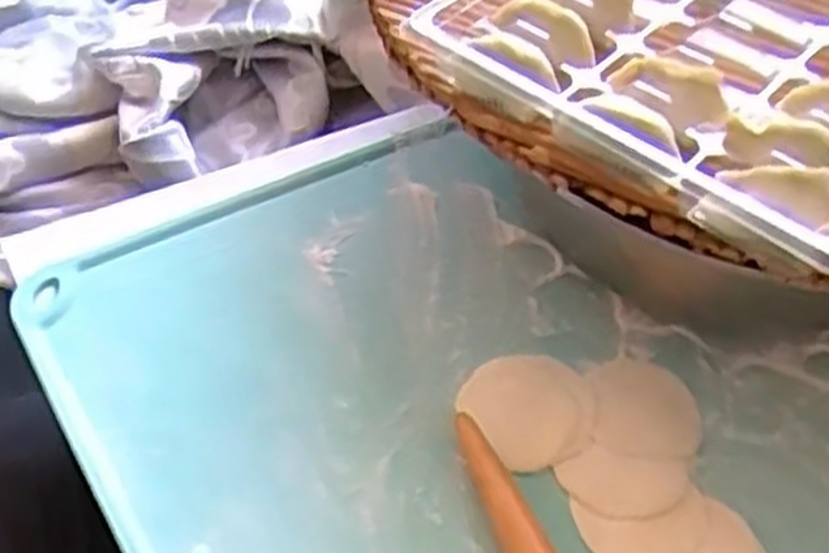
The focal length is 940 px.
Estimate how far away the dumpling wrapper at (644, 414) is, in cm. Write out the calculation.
Opposite edges: (594, 419), (701, 419)
Actual size ≈ 5.1 cm
Size in pixels = 701 - 594 = 107 px
Depth = focal length × actual size / size in pixels = 940 × 5.1 / 107 = 44.8 cm
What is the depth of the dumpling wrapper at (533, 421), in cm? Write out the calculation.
Opposite edges: (455, 409), (595, 409)
Actual size ≈ 6.7 cm
Size in pixels = 595 - 455 = 140 px
Depth = focal length × actual size / size in pixels = 940 × 6.7 / 140 = 45.0 cm
